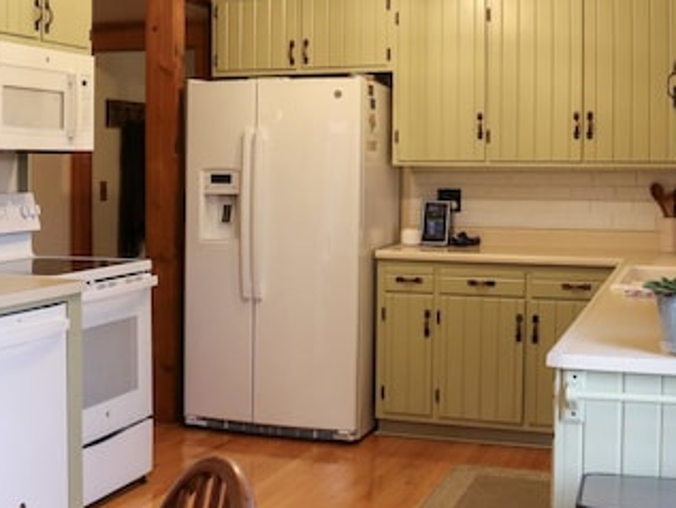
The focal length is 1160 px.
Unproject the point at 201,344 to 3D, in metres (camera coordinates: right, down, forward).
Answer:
(-0.66, 0.44, 5.59)

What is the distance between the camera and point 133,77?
7252 millimetres

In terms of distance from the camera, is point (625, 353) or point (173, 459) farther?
point (173, 459)

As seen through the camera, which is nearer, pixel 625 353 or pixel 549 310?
pixel 625 353

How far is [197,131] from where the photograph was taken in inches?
218

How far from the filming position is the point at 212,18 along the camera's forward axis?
5.95 meters

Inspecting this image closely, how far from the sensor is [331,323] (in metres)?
5.40

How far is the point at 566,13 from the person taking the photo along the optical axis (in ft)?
18.0

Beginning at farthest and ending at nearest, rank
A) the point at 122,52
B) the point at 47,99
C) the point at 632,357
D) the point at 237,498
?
the point at 122,52 → the point at 47,99 → the point at 632,357 → the point at 237,498

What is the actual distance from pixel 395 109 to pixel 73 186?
2.11m

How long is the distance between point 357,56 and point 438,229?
96cm

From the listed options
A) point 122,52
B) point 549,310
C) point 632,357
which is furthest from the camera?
point 122,52

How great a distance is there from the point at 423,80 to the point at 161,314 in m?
1.71

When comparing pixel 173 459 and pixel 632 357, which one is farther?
pixel 173 459

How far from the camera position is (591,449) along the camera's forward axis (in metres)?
2.70

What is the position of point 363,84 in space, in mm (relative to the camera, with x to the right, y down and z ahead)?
(115, -778, 5366)

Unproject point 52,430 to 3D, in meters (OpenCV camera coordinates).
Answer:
(-0.92, 0.57, 3.69)

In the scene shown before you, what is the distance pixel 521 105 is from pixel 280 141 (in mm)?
1152

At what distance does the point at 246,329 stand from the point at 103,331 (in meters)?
1.31

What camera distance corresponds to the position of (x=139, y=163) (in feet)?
24.2

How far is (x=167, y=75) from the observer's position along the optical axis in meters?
5.50

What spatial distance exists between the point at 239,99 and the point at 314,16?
0.66 m

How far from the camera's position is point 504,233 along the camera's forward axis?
6007 millimetres
